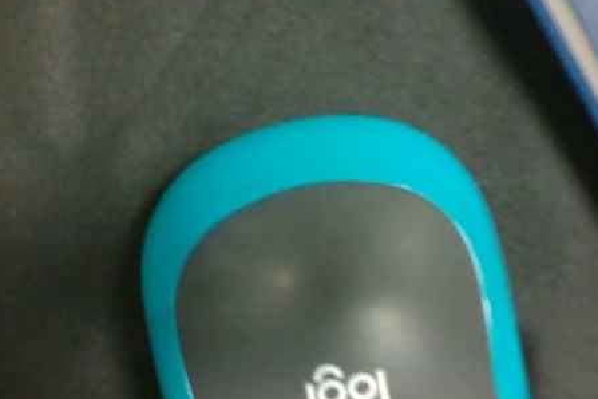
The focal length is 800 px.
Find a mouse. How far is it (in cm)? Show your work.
Position in the image: (328, 304)
Opposite edges: (157, 375), (513, 302)
Size in the image = √((513 - 157)² + (375 - 302)²) = 363 px
Actual size ≈ 5.3 cm
Distance = focal length · actual size / size in the image = 800 · 5.3 / 363 = 11.7 cm
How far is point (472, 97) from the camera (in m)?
0.13
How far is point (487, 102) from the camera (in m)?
0.13
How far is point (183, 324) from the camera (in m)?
0.11
